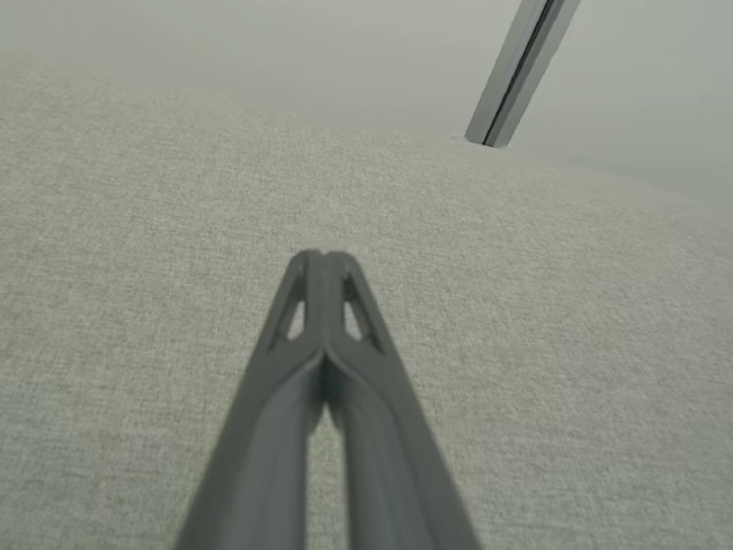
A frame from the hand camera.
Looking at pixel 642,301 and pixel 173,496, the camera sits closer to pixel 173,496.
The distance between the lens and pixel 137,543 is 15 cm.
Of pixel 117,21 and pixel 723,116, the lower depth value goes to pixel 117,21.
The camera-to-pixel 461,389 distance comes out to 22 cm.
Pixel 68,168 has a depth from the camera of 26 cm.
